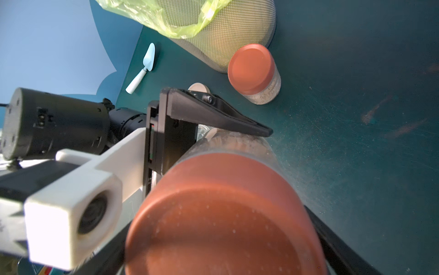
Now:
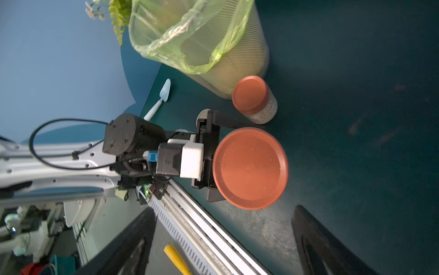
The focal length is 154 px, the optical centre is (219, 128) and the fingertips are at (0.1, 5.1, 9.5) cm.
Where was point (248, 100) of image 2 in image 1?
[247, 76]
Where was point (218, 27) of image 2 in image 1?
out of view
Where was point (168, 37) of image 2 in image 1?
out of view
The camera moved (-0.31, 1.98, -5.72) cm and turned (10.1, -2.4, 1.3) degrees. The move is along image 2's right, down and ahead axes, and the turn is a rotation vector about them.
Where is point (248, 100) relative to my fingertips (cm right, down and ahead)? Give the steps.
Same point in image 1: (247, 76)
Lens distortion: small
Without the rotation = (247, 76) rotated by (-10.1, 2.4, -1.3) degrees = (252, 104)
Disparity in x = 252 − 248 = 4 px, too small to triangulate
Depth by eye ≈ 33.5 cm
Right of the camera ≈ 6.2 cm
Down from the camera ≈ -5.8 cm
Offset = (right, down, depth) − fingertips = (6.2, -5.8, 33.5) − (0.1, 5.1, 9.5) = (6.1, -10.9, 24.0) cm
Between the fingers? no
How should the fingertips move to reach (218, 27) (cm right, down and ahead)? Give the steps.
Same point in image 1: out of view, so can't triangulate
Depth by eye ≈ 25.8 cm
Right of the camera ≈ -0.3 cm
Down from the camera ≈ -15.7 cm
Offset = (right, down, depth) − fingertips = (-0.3, -15.7, 25.8) − (0.1, 5.1, 9.5) = (-0.4, -20.8, 16.3) cm
Between the fingers? no
